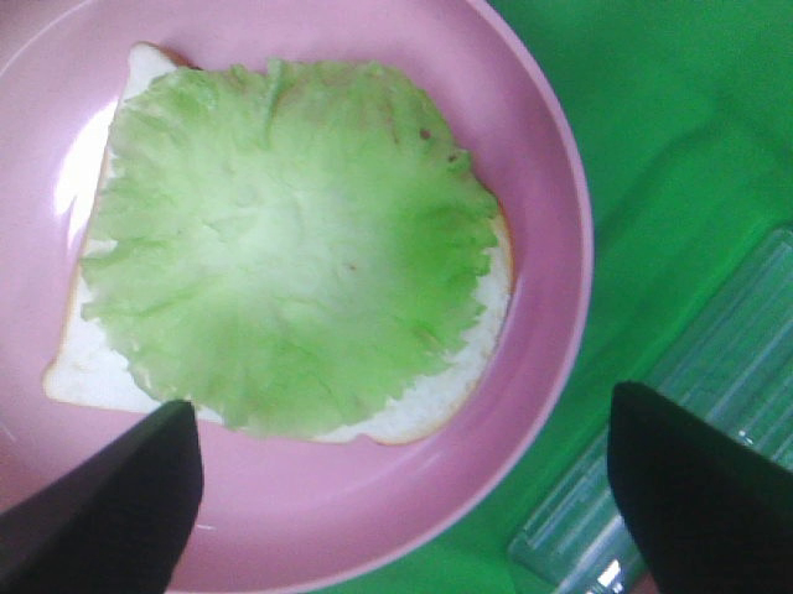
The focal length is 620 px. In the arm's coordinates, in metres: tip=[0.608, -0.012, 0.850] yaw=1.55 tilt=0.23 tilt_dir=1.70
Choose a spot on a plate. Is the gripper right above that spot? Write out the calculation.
Plate: at (299, 516)
Spot straight below the gripper: (337, 297)
Error right in the image ≈ -0.014 m
Error up in the image ≈ -0.085 m
Image right, in the arm's axes = (cos(yaw), sin(yaw)) = (cos(1.55), sin(1.55)) = (0.021, 1.000)
Image up, in the arm's axes = (-sin(yaw), cos(yaw)) = (-1.000, 0.021)
Move = error right · image right + error up · image up = -0.014 · (0.021, 1.000) + (-0.085) · (-1.000, 0.021) = (0.085, -0.016) m
Goal = tip + move = (0.608, -0.012) + (0.085, -0.016) = (0.693, -0.028) m
Length of the move = √(0.085² + (-0.016)²) = 0.086 m
Lined up (within 0.02 m)? 0.086 ≥ 0.02, so no
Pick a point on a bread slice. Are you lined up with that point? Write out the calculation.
Bread slice: at (89, 374)
Spot straight below the gripper: (337, 297)
Error right in the image ≈ -0.073 m
Error up in the image ≈ -0.020 m
Image right, in the arm's axes = (cos(yaw), sin(yaw)) = (cos(1.55), sin(1.55)) = (0.021, 1.000)
Image up, in the arm's axes = (-sin(yaw), cos(yaw)) = (-1.000, 0.021)
Move = error right · image right + error up · image up = -0.073 · (0.021, 1.000) + (-0.020) · (-1.000, 0.021) = (0.018, -0.073) m
Goal = tip + move = (0.608, -0.012) + (0.018, -0.073) = (0.626, -0.085) m
Length of the move = √(0.018² + (-0.073)²) = 0.075 m
Lined up (within 0.02 m)? 0.075 ≥ 0.02, so no
